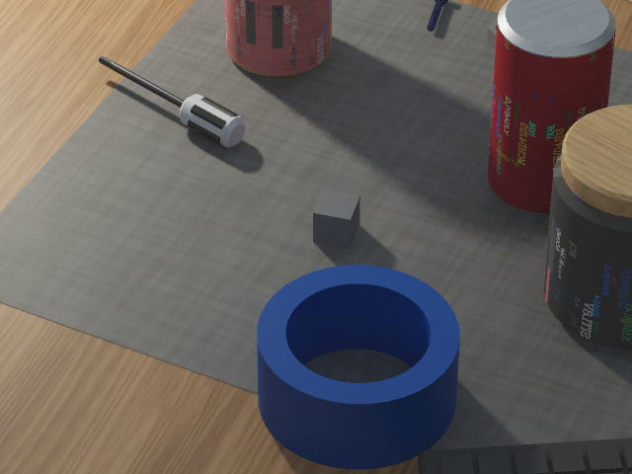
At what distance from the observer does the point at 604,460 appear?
126.3 cm

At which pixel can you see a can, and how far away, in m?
(544,91), 1.371 m

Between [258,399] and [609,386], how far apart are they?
19.0cm

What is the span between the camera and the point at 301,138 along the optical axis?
1.49 metres

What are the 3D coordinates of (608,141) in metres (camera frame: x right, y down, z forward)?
(0.156, -0.051, 1.314)

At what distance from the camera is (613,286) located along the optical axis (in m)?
1.32

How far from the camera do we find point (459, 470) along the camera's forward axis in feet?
4.13

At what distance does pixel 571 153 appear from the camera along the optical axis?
1307mm

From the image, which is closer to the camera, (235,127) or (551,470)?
(551,470)

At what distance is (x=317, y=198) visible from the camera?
1446mm

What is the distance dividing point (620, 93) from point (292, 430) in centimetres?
36.7

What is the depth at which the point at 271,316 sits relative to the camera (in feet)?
4.26

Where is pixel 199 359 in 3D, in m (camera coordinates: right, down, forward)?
(-0.063, 0.067, 1.343)

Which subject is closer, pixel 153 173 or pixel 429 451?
pixel 429 451

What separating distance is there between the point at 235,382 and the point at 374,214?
6.29 inches

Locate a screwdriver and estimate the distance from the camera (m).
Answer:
(194,111), 1.478 m

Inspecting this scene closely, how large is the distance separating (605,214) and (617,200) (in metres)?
0.01

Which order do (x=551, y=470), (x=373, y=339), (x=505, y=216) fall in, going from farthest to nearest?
(x=505, y=216), (x=373, y=339), (x=551, y=470)

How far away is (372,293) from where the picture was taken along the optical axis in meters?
1.32
